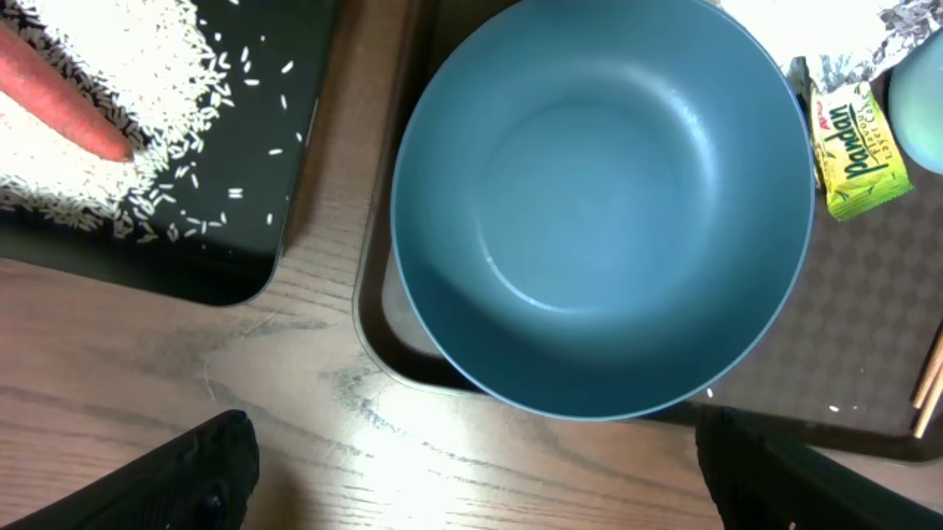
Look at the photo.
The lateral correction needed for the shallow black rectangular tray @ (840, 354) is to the right.
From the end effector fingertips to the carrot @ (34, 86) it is 249 millimetres.
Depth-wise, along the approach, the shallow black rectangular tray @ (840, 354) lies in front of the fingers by 177 millimetres.
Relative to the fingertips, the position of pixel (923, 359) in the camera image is higher.
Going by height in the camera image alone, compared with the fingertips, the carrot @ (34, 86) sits higher.
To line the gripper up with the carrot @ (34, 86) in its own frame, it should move 192 millimetres left and 52 millimetres up.
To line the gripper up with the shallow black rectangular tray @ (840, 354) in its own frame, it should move 233 millimetres right and 111 millimetres down.
